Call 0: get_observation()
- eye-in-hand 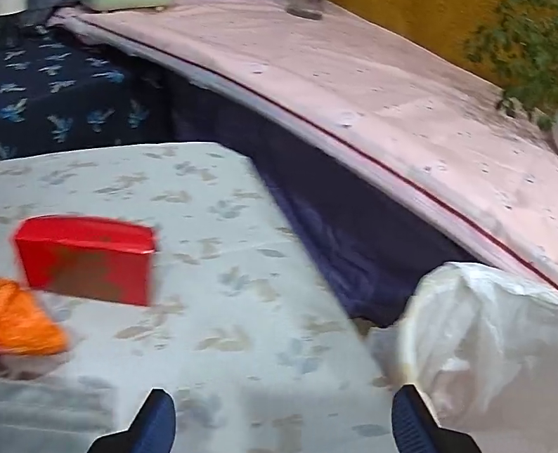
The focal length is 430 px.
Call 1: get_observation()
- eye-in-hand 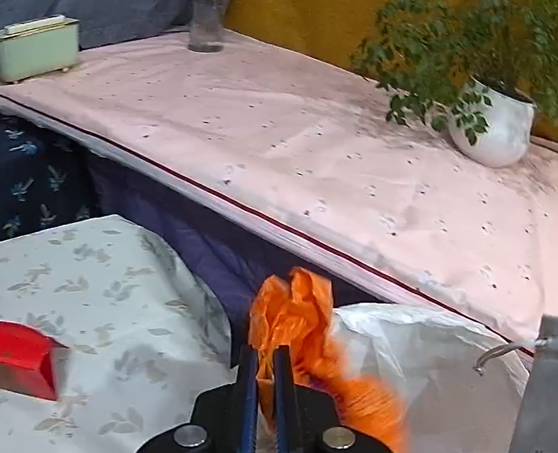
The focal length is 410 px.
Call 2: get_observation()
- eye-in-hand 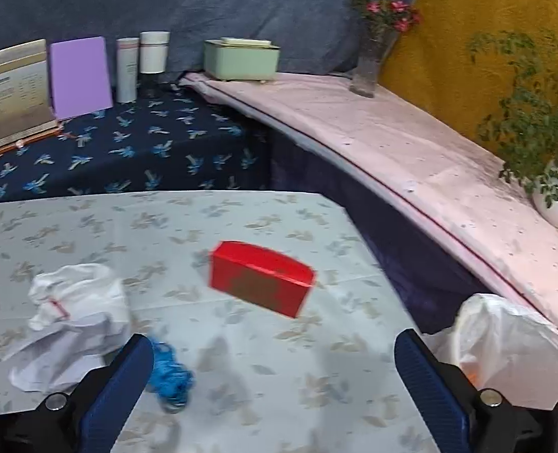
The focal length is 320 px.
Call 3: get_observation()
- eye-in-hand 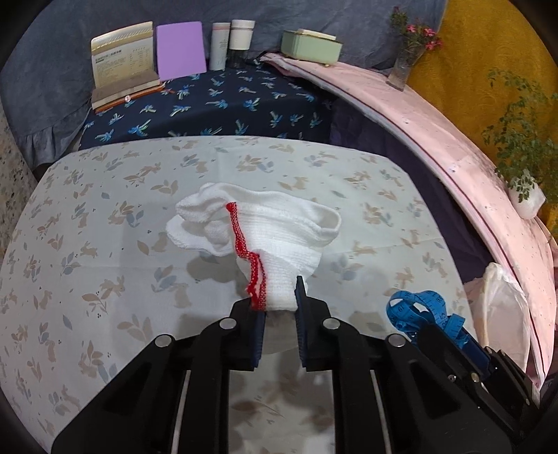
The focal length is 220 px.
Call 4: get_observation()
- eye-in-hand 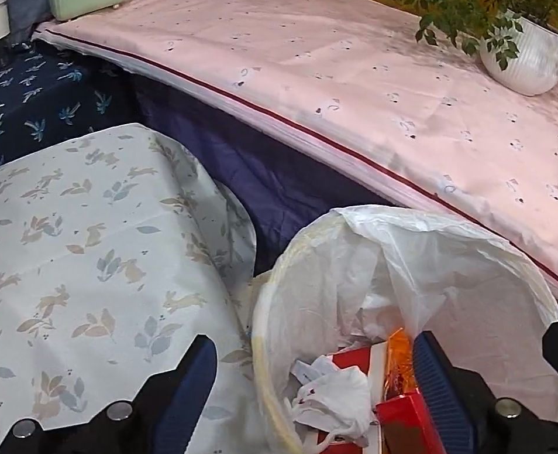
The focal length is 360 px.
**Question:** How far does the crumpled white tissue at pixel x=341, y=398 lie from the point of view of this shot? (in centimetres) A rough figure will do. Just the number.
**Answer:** 30

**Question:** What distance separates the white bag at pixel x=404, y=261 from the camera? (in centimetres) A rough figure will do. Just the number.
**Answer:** 31

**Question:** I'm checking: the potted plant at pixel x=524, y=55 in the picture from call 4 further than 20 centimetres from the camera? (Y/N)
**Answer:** Y

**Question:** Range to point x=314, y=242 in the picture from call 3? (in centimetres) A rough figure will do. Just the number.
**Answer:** 12

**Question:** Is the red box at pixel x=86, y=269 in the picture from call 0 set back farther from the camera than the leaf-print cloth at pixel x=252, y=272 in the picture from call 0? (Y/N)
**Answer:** N

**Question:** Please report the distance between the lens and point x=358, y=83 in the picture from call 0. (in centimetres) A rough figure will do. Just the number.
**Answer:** 63

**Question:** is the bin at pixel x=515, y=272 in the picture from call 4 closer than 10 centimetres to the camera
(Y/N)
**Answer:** N

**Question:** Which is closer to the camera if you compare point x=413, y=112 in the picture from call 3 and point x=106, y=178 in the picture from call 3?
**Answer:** point x=106, y=178 in the picture from call 3

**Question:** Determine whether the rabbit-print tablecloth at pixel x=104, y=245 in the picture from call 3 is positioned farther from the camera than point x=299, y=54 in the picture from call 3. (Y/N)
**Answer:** N

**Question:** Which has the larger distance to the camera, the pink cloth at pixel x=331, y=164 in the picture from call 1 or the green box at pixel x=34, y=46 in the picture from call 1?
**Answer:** green box

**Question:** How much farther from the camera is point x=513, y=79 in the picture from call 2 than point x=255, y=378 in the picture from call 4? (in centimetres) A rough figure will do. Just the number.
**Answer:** 51

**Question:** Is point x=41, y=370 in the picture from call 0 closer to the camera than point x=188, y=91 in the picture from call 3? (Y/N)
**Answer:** Y

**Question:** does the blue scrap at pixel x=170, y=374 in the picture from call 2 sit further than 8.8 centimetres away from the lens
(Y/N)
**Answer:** Y

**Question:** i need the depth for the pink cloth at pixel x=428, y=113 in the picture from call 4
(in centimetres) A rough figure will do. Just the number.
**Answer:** 39

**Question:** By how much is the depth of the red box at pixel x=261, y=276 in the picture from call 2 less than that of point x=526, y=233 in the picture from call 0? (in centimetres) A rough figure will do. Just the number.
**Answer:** 11

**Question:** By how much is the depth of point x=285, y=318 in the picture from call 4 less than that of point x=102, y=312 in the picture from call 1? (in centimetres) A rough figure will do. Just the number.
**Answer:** 7

